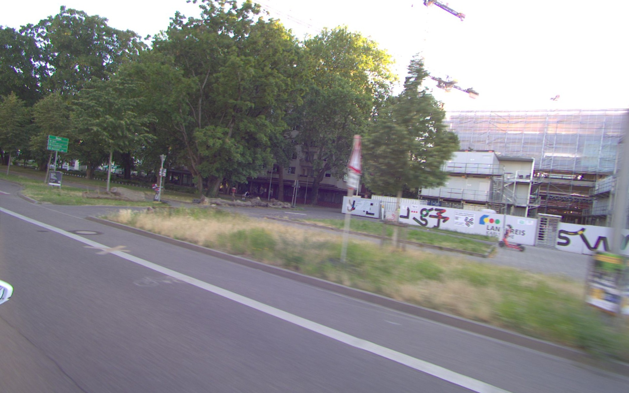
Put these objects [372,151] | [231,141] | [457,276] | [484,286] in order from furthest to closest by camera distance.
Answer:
[231,141] → [372,151] → [457,276] → [484,286]

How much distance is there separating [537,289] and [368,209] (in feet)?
102

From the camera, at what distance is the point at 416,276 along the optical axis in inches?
250

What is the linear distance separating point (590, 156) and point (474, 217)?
41.6 meters

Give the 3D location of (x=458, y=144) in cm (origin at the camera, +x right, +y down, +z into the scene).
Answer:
(438, -180, 994)

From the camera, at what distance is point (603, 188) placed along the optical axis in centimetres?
4141

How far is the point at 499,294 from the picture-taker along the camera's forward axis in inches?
233

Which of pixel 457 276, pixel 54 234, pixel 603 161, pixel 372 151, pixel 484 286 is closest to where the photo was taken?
pixel 484 286

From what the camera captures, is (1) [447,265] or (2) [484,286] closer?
(2) [484,286]

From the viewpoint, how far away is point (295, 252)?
285 inches

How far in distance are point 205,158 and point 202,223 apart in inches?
702

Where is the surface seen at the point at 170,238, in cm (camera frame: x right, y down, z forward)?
(-399, 87, 887)

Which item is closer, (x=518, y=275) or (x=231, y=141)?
(x=518, y=275)

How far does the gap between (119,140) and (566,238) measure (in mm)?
31283

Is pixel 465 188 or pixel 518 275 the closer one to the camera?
pixel 518 275

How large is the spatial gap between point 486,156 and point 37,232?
3827cm

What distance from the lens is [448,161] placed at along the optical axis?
10053 mm

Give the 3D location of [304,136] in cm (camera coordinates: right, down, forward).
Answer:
(-142, -857, 4158)

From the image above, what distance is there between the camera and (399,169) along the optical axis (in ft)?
31.7

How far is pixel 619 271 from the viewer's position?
491 cm

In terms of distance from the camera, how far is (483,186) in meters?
35.7

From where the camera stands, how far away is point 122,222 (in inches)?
413

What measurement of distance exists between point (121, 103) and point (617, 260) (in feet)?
74.8
